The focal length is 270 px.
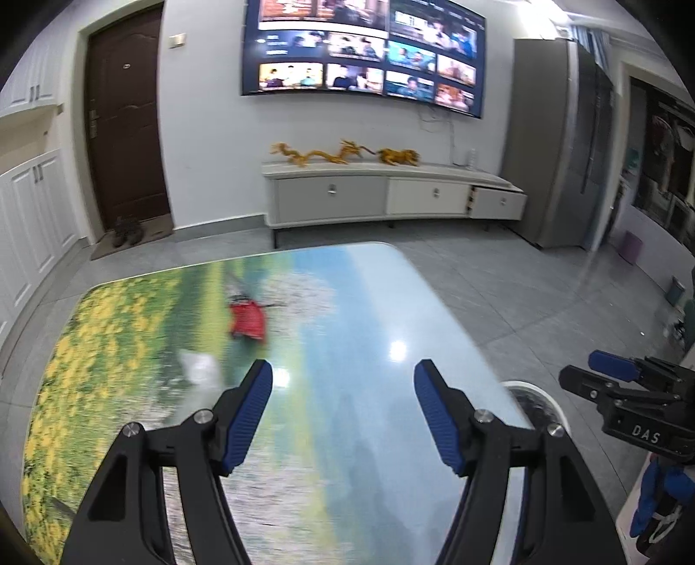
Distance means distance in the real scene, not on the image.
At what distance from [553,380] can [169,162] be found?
6.929 ft

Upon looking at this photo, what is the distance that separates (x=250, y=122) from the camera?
1.167 metres

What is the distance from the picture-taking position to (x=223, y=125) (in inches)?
44.52

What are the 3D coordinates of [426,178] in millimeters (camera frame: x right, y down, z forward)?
(469, -650, 1368)

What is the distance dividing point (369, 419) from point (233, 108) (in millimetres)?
1525

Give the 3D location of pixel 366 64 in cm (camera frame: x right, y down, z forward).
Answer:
(12.5, -123.4, 104.9)

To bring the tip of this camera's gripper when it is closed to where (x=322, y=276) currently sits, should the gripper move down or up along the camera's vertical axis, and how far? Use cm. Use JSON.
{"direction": "up", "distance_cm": 5.8}

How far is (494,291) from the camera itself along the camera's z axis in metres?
1.161

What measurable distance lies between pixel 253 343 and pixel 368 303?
0.145 m

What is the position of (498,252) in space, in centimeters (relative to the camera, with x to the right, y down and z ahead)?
(99.3, -25.8, 150.1)

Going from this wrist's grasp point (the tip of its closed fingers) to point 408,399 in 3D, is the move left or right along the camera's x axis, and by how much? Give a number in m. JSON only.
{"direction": "right", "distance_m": 0.059}

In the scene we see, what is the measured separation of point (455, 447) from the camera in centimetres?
6.6

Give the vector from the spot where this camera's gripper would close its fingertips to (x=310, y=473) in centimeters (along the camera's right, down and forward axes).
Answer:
(-2.5, 10.3, 3.8)

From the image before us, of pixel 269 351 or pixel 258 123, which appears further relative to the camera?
pixel 258 123

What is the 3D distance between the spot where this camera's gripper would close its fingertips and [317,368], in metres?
0.128

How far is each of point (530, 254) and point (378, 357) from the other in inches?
72.62

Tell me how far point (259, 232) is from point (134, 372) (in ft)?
4.614

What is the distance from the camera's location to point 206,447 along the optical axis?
0.198ft

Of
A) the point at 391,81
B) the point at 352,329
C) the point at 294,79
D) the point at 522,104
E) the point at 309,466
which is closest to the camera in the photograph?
the point at 309,466

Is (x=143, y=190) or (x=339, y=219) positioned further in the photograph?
(x=143, y=190)

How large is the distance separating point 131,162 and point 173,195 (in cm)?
84.8

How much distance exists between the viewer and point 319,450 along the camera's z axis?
0.607 ft

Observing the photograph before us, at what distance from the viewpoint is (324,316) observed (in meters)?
0.308

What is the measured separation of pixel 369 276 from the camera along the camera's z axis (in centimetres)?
37.5

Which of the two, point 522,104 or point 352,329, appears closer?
point 352,329

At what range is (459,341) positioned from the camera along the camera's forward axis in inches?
11.11

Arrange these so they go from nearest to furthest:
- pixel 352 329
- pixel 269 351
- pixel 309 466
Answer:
pixel 309 466 < pixel 269 351 < pixel 352 329
